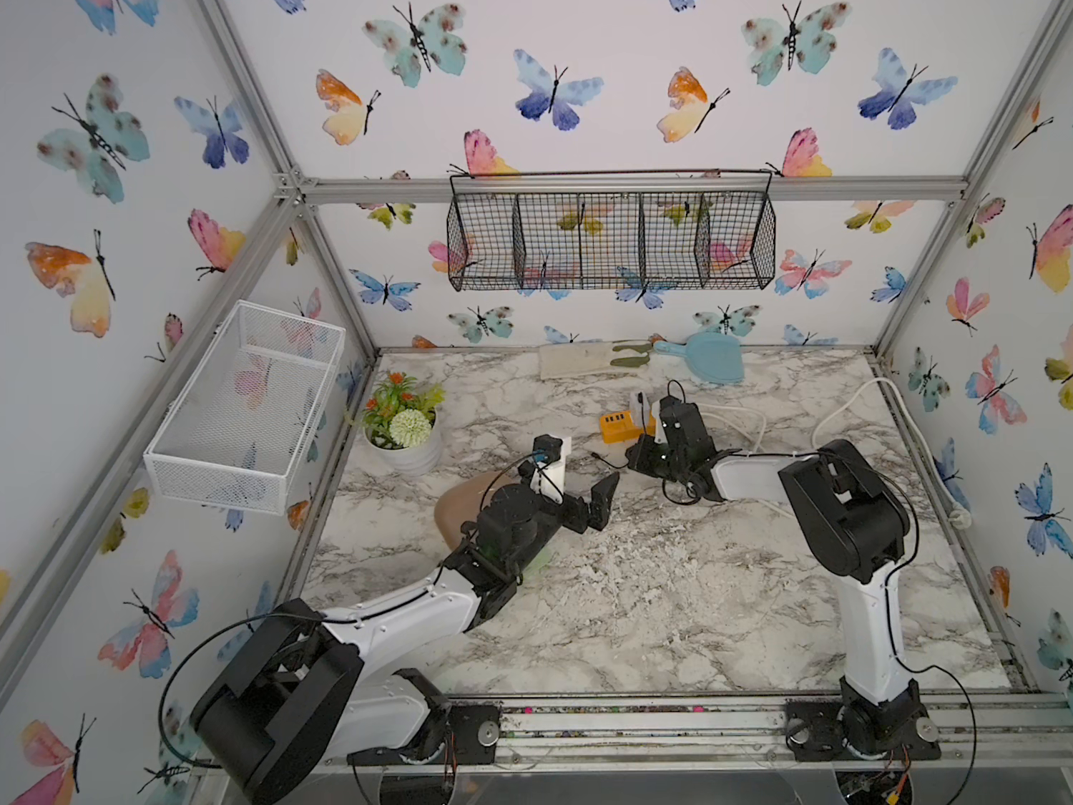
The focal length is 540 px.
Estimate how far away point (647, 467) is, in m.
0.93
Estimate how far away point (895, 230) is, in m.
1.03
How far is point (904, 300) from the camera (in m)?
1.15
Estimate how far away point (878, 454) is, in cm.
105.5
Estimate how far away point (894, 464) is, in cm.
103.9
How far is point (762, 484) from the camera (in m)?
0.68
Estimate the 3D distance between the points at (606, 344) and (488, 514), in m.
0.69
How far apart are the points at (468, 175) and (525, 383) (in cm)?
42.8
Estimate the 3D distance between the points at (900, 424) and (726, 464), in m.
0.59
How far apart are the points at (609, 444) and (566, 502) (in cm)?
35.2
